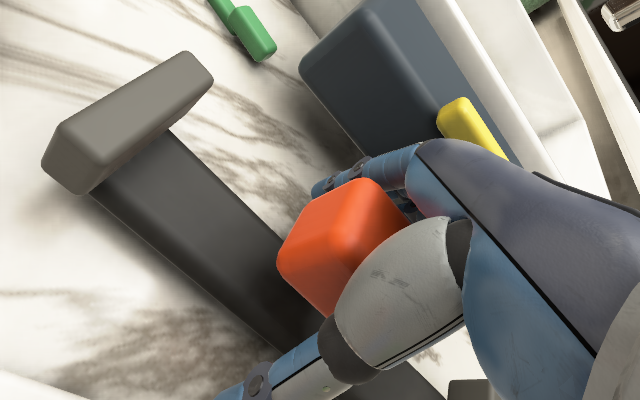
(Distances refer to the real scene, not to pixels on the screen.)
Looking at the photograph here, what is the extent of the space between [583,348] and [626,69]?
3.033 ft

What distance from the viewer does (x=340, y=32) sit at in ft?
0.561

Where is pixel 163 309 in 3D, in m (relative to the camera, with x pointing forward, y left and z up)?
(0.135, 0.058, -0.040)

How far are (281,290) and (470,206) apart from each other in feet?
0.310

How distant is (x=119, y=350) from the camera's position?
0.397 ft

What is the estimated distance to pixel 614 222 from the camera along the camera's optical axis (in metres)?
0.060

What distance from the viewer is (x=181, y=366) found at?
0.133 meters

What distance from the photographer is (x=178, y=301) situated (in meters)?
0.140

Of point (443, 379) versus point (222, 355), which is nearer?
point (222, 355)

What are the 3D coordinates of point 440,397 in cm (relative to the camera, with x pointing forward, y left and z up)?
(20.4, -6.7, -11.0)

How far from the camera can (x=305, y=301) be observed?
160 millimetres

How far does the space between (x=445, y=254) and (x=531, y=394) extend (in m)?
0.028

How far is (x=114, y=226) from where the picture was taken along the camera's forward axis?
133 mm

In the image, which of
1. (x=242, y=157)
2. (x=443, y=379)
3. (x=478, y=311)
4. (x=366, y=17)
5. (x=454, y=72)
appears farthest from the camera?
(x=443, y=379)

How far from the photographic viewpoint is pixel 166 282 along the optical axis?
13.9 centimetres

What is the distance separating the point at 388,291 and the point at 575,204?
0.128ft

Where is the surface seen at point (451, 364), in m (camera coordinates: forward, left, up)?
(0.255, -0.091, -0.114)

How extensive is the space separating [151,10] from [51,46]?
2.19 inches

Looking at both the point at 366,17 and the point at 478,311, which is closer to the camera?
the point at 478,311

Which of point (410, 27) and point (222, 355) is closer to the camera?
point (222, 355)

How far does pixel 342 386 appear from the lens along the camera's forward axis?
0.309 ft

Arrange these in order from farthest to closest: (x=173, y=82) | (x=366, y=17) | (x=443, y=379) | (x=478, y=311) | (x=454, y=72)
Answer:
(x=443, y=379), (x=454, y=72), (x=366, y=17), (x=173, y=82), (x=478, y=311)

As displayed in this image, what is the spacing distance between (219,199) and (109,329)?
5.8 cm
